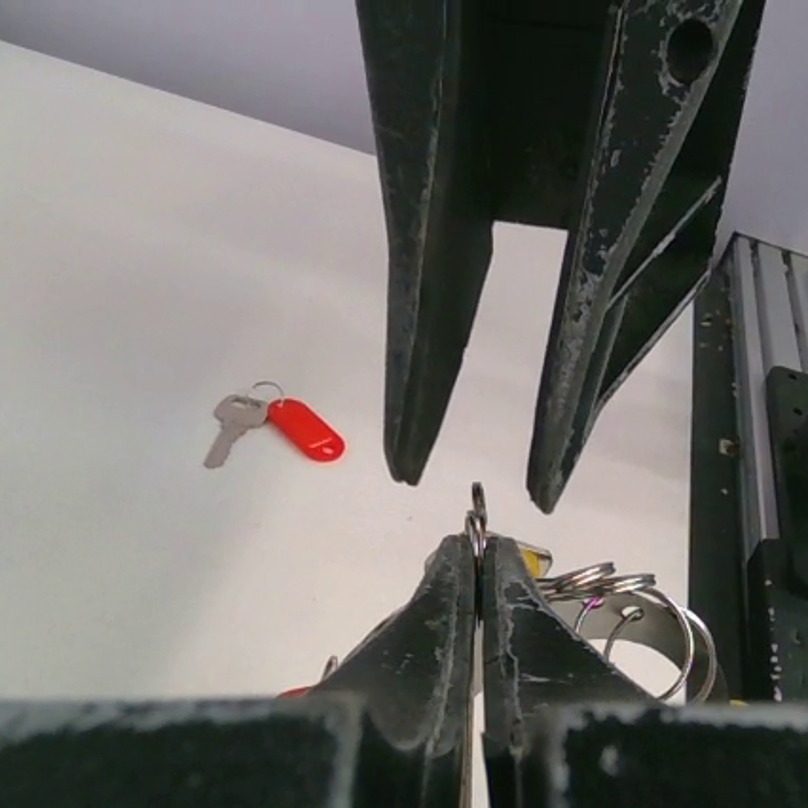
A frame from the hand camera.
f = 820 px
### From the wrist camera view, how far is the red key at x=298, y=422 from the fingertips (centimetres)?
It's 28.5 centimetres.

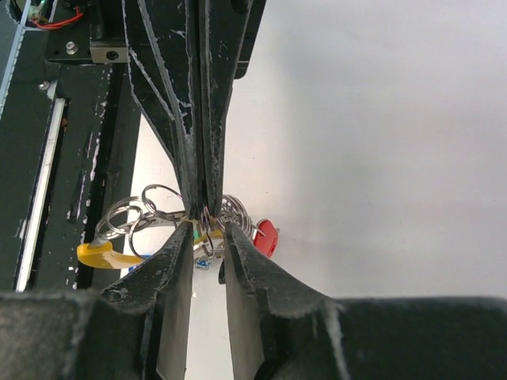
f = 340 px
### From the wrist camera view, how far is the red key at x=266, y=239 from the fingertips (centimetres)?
It's 16.1 centimetres.

